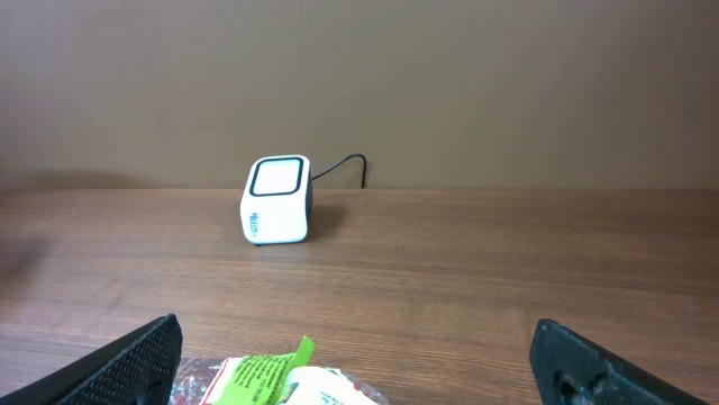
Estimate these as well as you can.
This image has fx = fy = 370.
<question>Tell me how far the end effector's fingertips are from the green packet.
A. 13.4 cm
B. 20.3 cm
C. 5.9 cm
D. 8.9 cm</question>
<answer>B</answer>
